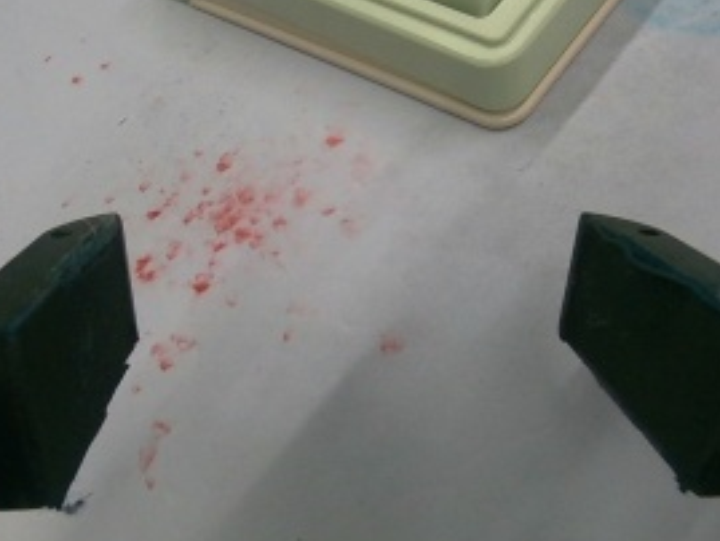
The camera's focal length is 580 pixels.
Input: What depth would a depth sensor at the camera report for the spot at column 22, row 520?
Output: 13 cm
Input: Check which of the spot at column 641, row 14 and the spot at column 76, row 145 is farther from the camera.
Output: the spot at column 76, row 145
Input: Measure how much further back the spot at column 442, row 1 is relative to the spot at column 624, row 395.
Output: 4 cm
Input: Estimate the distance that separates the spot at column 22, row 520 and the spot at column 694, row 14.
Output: 19 cm
